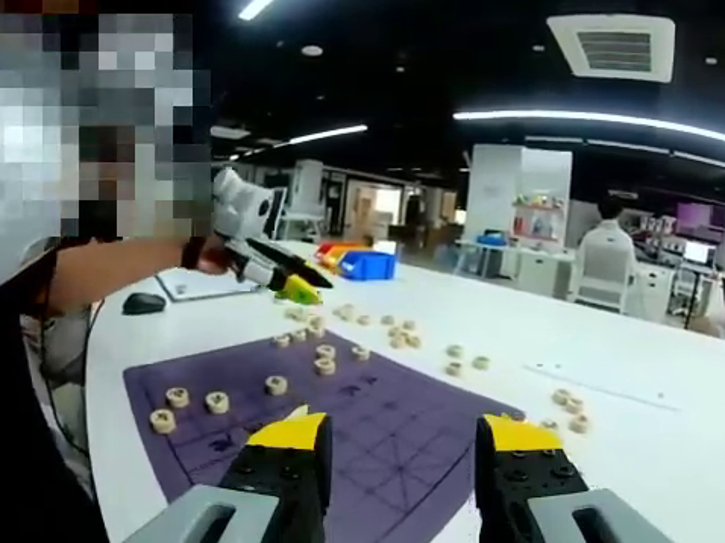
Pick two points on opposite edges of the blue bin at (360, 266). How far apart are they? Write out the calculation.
Physical span: about 18.4 cm
Edge pixels: (338, 266), (395, 266)
Span in the image = 395 - 338 = 57 px
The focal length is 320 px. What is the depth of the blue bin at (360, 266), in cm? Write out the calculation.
Distance = focal length * physical span / span in the image = 320 * 18.4 / 57 = 103.3 cm
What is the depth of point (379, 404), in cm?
35.4
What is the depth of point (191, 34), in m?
1.915
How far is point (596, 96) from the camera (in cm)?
256.0
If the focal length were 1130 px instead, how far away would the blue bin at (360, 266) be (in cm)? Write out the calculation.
Distance = focal length * physical span / span in the image = 1130 * 18.4 / 57 = 364.8 cm
